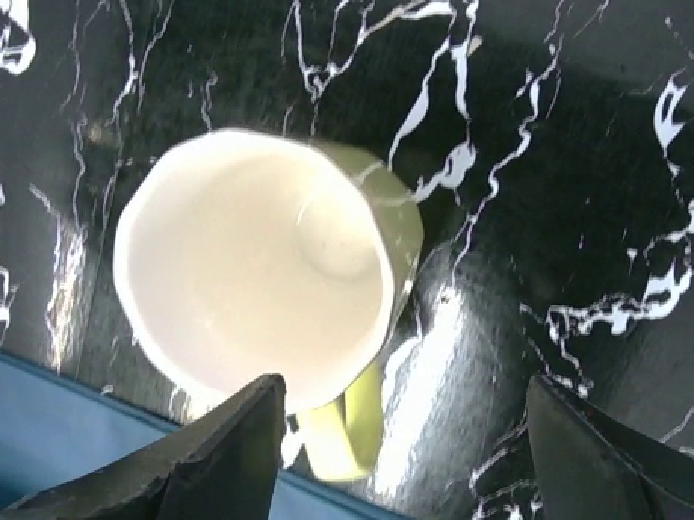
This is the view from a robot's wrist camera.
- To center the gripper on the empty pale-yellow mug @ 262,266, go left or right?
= left
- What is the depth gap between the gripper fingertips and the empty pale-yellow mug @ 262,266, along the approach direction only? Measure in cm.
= 8
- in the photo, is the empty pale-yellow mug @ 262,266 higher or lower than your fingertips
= higher
